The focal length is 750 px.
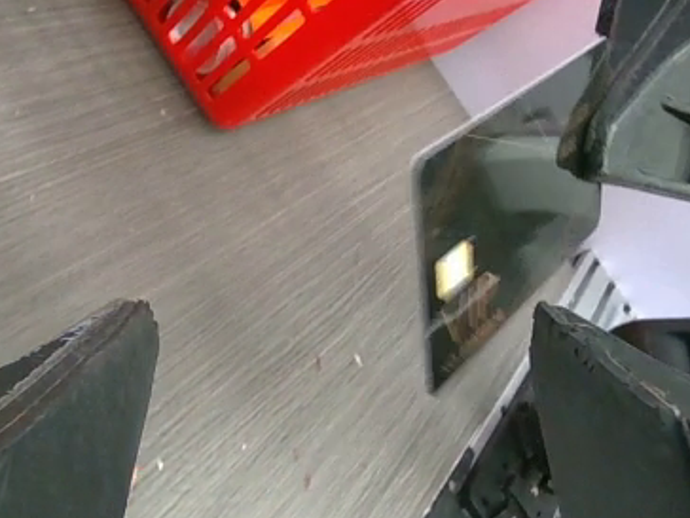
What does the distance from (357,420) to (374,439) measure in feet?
0.05

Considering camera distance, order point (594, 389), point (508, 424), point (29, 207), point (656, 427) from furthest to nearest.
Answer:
point (508, 424), point (29, 207), point (594, 389), point (656, 427)

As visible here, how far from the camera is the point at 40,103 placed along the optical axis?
0.39m

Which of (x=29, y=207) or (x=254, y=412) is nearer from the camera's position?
(x=29, y=207)

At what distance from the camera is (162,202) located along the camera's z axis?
16.40 inches

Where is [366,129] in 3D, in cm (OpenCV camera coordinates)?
(1.8, -10.5, 60.0)

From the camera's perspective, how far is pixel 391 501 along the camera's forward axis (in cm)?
43.7

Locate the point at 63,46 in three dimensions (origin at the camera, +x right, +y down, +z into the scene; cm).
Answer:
(-15.9, -12.0, 41.7)

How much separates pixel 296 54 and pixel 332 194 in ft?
0.46

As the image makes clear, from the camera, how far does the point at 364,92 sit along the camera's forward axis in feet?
2.05

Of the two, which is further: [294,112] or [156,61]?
[294,112]

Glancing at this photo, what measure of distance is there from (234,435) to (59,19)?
0.833 feet

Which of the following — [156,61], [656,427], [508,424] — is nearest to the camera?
[656,427]

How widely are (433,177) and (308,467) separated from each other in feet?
0.98

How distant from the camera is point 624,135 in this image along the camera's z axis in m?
0.18

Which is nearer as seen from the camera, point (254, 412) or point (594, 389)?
point (594, 389)

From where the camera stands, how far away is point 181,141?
1.471ft

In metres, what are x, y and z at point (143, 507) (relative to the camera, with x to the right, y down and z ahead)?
(-0.089, 0.109, 0.332)

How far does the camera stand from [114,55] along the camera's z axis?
441 mm

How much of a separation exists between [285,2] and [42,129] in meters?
0.15

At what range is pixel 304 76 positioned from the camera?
41.9cm

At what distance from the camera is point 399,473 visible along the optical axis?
0.45 metres

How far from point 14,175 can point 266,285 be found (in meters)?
0.15
